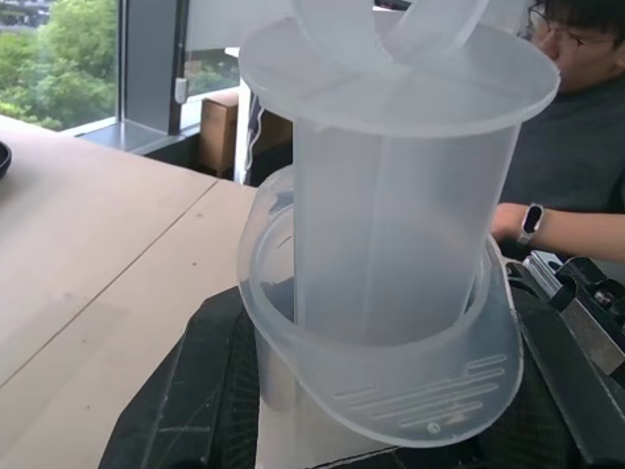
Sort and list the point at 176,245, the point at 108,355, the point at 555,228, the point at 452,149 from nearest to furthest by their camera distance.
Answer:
the point at 452,149
the point at 108,355
the point at 176,245
the point at 555,228

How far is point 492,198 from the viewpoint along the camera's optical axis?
0.221 feet

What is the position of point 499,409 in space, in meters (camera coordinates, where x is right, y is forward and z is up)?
(0.025, 0.069, -0.023)

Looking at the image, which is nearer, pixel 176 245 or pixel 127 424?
pixel 127 424

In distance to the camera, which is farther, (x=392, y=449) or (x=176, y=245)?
(x=176, y=245)

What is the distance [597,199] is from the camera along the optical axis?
34.17 inches

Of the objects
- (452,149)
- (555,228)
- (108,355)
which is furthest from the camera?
(555,228)

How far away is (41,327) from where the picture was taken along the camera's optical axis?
338 mm

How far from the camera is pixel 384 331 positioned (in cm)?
7.3

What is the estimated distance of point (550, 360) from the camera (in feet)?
0.229

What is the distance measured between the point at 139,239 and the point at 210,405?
414mm

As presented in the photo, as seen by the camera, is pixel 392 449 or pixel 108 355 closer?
pixel 392 449

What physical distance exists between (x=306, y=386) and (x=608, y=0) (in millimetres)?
972

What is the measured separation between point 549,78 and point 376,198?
25mm

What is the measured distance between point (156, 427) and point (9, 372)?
0.958 feet

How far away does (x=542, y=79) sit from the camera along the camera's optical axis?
63mm

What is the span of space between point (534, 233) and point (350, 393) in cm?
81.0

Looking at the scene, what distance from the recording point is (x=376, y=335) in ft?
0.239

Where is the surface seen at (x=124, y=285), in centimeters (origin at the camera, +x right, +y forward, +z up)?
(-14.2, 39.4, -3.9)

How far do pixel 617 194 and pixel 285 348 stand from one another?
0.945m

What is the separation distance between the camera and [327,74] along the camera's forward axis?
0.062 meters

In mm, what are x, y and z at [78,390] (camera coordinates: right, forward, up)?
(-136, 299, -91)

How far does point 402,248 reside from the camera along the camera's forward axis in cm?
6.7
